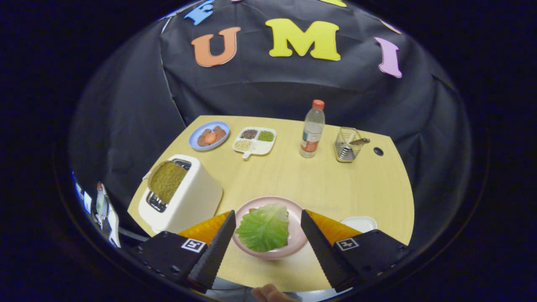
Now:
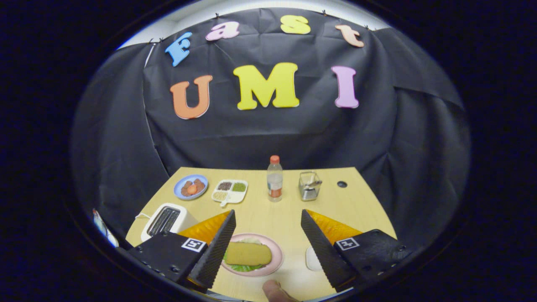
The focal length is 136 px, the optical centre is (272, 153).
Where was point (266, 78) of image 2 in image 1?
[303, 30]
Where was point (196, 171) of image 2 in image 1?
[217, 118]
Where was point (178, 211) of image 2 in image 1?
[189, 165]
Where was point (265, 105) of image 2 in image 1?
[301, 54]
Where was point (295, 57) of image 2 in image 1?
[334, 20]
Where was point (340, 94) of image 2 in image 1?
[384, 61]
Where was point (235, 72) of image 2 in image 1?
[267, 23]
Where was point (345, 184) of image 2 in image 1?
[381, 152]
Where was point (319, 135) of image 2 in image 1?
[358, 94]
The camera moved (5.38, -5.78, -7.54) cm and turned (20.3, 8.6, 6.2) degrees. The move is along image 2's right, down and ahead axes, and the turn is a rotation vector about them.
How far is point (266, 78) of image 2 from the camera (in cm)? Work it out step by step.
Same point in image 1: (303, 30)
Lens distortion: too large to triangulate
Depth by eye ~ 62.8 cm
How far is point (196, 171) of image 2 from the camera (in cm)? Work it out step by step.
Same point in image 1: (217, 118)
Lens distortion: too large to triangulate
Depth by eye ~ 76.6 cm
